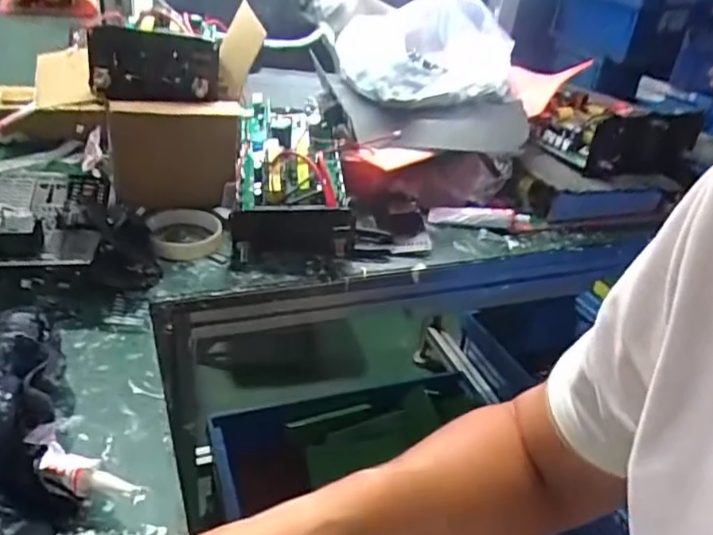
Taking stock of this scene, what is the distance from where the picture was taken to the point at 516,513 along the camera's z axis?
0.379 metres

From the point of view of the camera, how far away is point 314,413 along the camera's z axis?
1.139 m

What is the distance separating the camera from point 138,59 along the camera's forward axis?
24.75 inches

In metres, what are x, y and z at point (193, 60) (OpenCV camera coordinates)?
(-0.166, -0.211, 0.614)

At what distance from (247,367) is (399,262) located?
86.2 cm

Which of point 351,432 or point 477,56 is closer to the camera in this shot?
point 477,56

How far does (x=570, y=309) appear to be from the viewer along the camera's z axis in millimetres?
1534

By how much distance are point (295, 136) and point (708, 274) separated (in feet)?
2.146

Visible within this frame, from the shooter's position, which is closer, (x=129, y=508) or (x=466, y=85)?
(x=129, y=508)

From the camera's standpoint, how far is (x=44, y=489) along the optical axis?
0.372 metres

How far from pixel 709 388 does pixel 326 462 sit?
2.850 feet

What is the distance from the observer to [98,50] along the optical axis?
2.003 feet

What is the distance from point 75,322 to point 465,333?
3.517 feet

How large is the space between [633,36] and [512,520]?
8.595 ft

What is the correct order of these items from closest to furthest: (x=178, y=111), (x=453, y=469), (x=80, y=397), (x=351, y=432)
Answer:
(x=453, y=469), (x=80, y=397), (x=178, y=111), (x=351, y=432)

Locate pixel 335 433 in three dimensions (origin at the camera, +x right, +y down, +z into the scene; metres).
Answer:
(-0.038, 0.293, 1.080)

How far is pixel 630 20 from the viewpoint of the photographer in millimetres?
2459

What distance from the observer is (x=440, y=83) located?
0.796m

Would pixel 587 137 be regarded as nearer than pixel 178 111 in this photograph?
No

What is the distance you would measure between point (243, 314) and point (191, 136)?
19.3 centimetres

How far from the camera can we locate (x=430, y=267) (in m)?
0.694

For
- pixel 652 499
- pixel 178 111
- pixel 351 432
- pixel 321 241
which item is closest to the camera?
pixel 652 499

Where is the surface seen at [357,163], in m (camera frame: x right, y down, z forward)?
(0.001, -0.126, 0.744)
